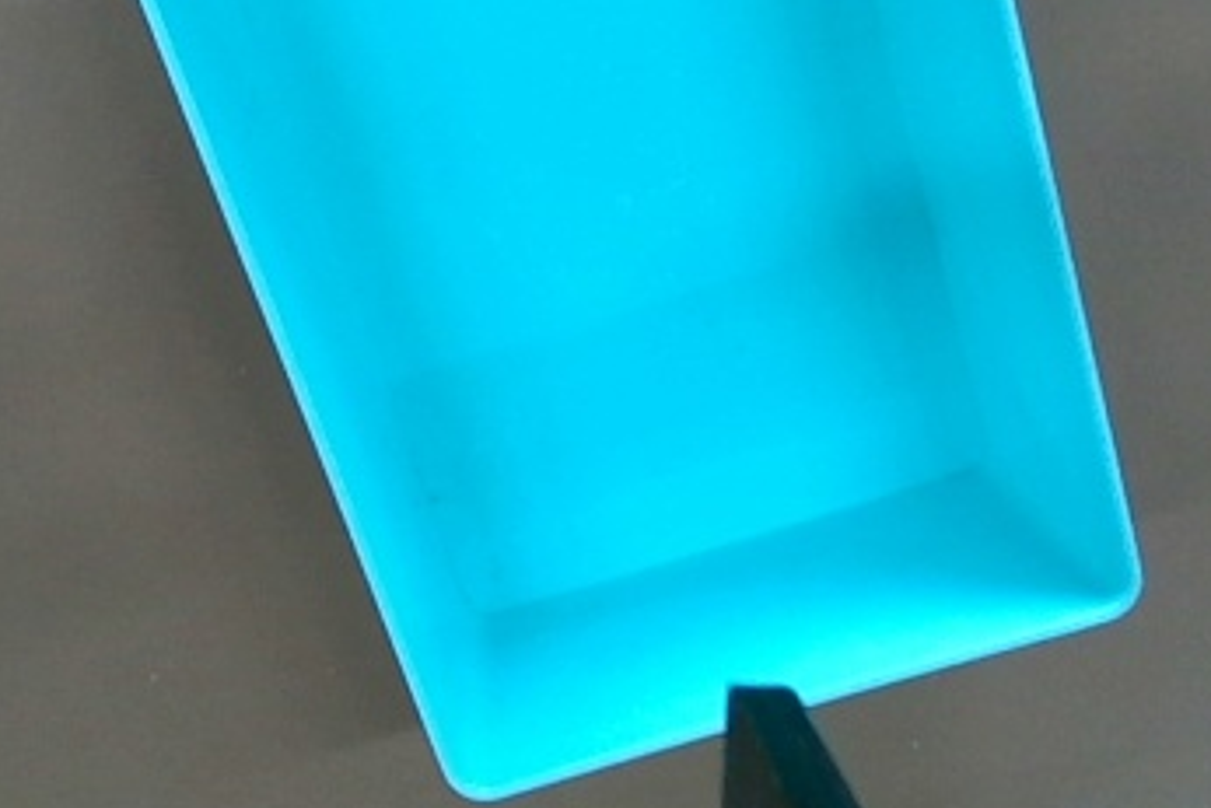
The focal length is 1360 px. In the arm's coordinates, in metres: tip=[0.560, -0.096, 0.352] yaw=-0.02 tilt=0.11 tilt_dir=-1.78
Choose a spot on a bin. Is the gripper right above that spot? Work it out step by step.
Bin: at (649, 250)
Where the gripper would land: (409, 171)
Offset right in the picture ≈ 0.091 m
Offset up in the picture ≈ -0.031 m
Picture right, in the arm's axes = (cos(yaw), sin(yaw)) = (cos(-0.02), sin(-0.02)) = (1.000, -0.020)
Picture up, in the arm's axes = (-sin(yaw), cos(yaw)) = (0.020, 1.000)
Move = offset right × picture right + offset up × picture up = 0.091 × (1.000, -0.020) + (-0.031) × (0.020, 1.000) = (0.090, -0.033) m
New position = tip + move = (0.560, -0.096) + (0.090, -0.033) = (0.650, -0.129) m
Distance to move = √(0.090² + (-0.033)²) = 0.096 m
Lined up (within 0.02 m)? 0.096 ≥ 0.02, so no
